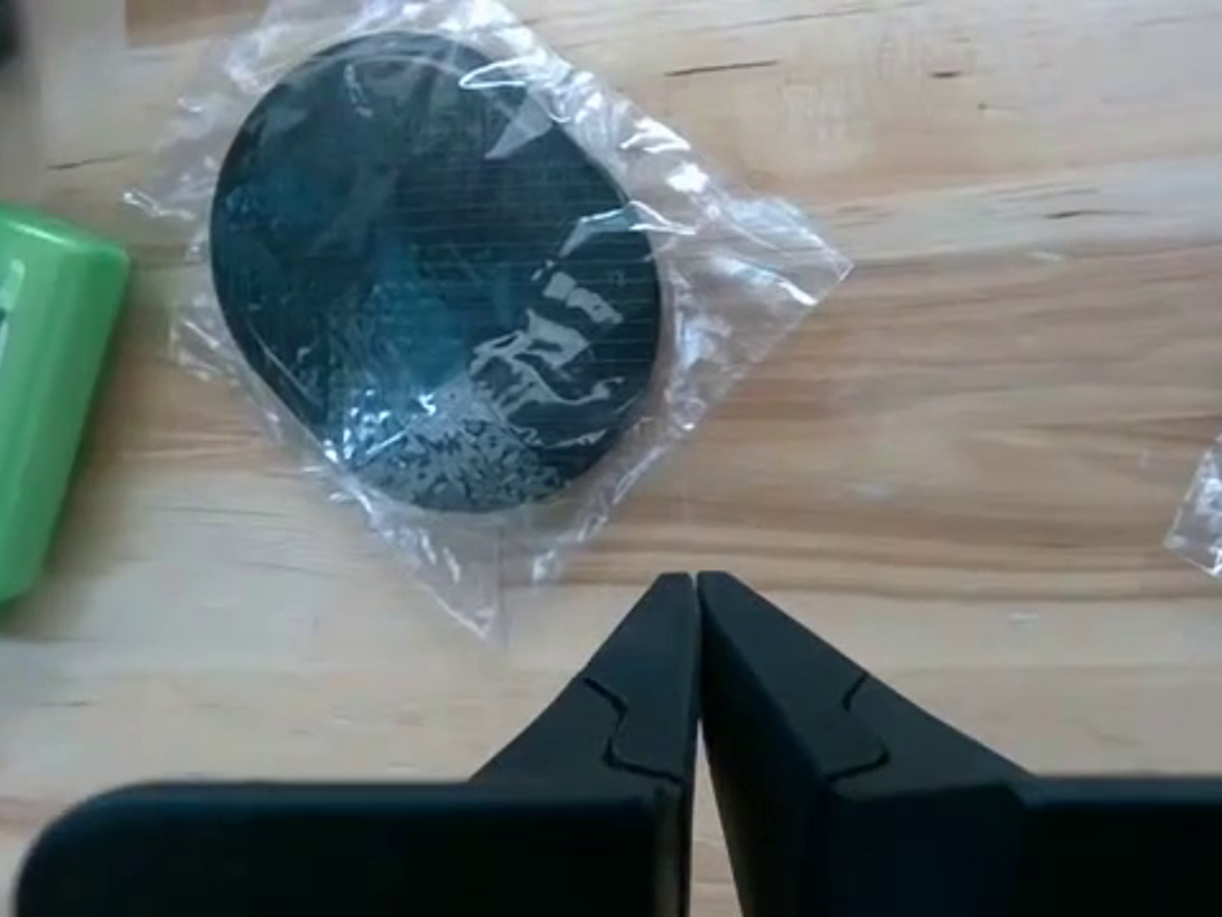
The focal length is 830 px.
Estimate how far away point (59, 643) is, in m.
0.188
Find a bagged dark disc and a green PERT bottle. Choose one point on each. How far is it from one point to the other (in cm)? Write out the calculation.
Bagged dark disc: at (434, 263), depth ≈ 15.5 cm
Green PERT bottle: at (19, 278), depth ≈ 15.5 cm
Gap in the image plane ≈ 7.9 cm
Depth gap = 15.5 − 15.5 = 0.0 cm
Distance = √(gap in the image plane² + depth gap²) = √(7.9² + 0.0²) = 7.9 cm
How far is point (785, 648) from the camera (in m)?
0.080
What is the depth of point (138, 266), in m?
0.177
